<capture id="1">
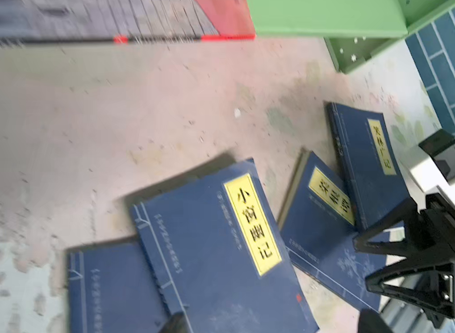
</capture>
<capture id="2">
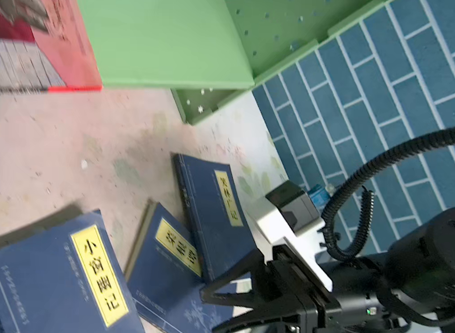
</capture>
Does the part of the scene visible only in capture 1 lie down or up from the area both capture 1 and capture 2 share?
down
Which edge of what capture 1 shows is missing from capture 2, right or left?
left
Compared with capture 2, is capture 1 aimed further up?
no
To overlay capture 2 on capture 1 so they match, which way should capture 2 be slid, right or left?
right
